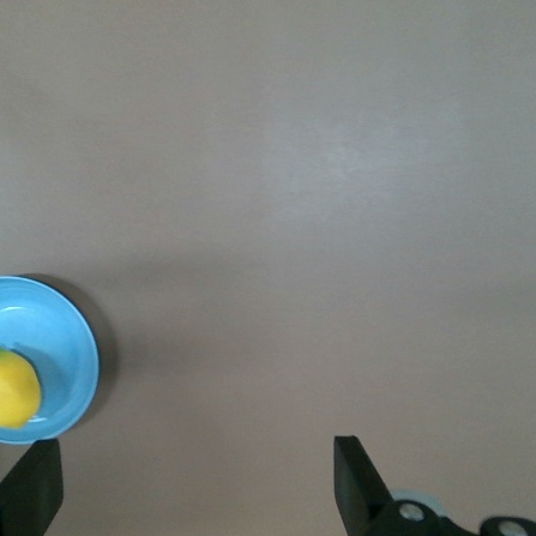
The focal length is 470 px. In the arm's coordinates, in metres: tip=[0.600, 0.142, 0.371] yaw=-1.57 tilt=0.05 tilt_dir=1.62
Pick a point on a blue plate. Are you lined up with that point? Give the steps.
Blue plate: pixel (23, 312)
Going straight down, the gripper lands at: (233, 289)
Gap right in the image ≈ -0.243 m
Gap up in the image ≈ -0.025 m
Image right, in the arm's axes = (cos(yaw), sin(yaw)) = (cos(-1.57), sin(-1.57)) = (0.001, -1.000)
Image up, in the arm's axes = (-sin(yaw), cos(yaw)) = (1.000, 0.001)
Move = gap right × image right + gap up × image up = -0.243 × (0.001, -1.000) + (-0.025) × (1.000, 0.001) = (-0.025, 0.243) m
Target = tip + move = (0.600, 0.142) + (-0.025, 0.243) = (0.575, 0.385) m
Length of the move = √((-0.025)² + 0.243²) = 0.244 m
Lined up (within 0.02 m)? 0.244 ≥ 0.02, so no
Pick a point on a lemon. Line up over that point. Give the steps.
Lemon: pixel (7, 389)
Going straight down, the gripper lands at: (233, 289)
Gap right in the image ≈ -0.239 m
Gap up in the image ≈ -0.097 m
Image right, in the arm's axes = (cos(yaw), sin(yaw)) = (cos(-1.57), sin(-1.57)) = (0.001, -1.000)
Image up, in the arm's axes = (-sin(yaw), cos(yaw)) = (1.000, 0.001)
Move = gap right × image right + gap up × image up = -0.239 × (0.001, -1.000) + (-0.097) × (1.000, 0.001) = (-0.097, 0.239) m
Target = tip + move = (0.600, 0.142) + (-0.097, 0.239) = (0.503, 0.381) m
Length of the move = √((-0.097)² + 0.239²) = 0.258 m
Lined up before the move (within 0.02 m)? 0.258 ≥ 0.02, so no
